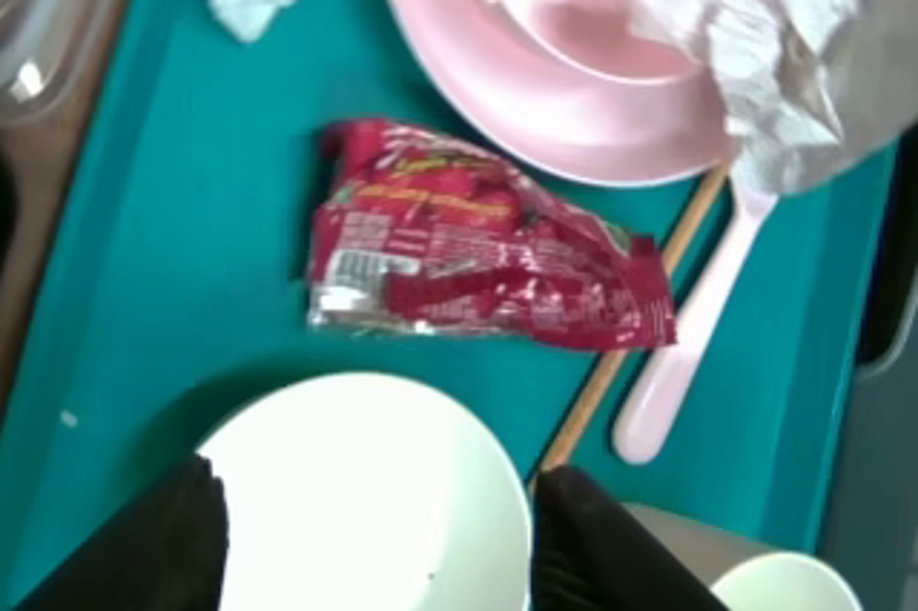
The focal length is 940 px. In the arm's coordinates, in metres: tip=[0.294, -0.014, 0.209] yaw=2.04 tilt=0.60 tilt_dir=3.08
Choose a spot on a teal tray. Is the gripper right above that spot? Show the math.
Teal tray: pixel (164, 337)
Spot straight below the gripper: (160, 307)
Gap right in the image ~ 0.001 m
Gap up in the image ~ -0.009 m
Image right, in the arm's axes = (cos(yaw), sin(yaw)) = (cos(2.04), sin(2.04)) = (-0.452, 0.892)
Image up, in the arm's axes = (-sin(yaw), cos(yaw)) = (-0.892, -0.452)
Move = gap right * image right + gap up * image up = 0.001 * (-0.452, 0.892) + (-0.009) * (-0.892, -0.452) = (0.008, 0.005) m
Target = tip + move = (0.294, -0.014) + (0.008, 0.005) = (0.302, -0.009) m
Distance to move = sqrt(0.008**2 + 0.005**2) = 0.009 m
Lined up (within 0.02 m)? 0.009 < 0.02, so yes
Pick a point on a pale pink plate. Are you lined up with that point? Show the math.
Pale pink plate: pixel (618, 136)
Spot straight below the gripper: (160, 307)
Gap right in the image ~ 0.163 m
Gap up in the image ~ 0.061 m
Image right, in the arm's axes = (cos(yaw), sin(yaw)) = (cos(2.04), sin(2.04)) = (-0.452, 0.892)
Image up, in the arm's axes = (-sin(yaw), cos(yaw)) = (-0.892, -0.452)
Move = gap right * image right + gap up * image up = 0.163 * (-0.452, 0.892) + 0.061 * (-0.892, -0.452) = (-0.128, 0.118) m
Target = tip + move = (0.294, -0.014) + (-0.128, 0.118) = (0.166, 0.104) m
Distance to move = sqrt((-0.128)**2 + 0.118**2) = 0.174 m
Lined up (within 0.02 m)? 0.174 >= 0.02, so no
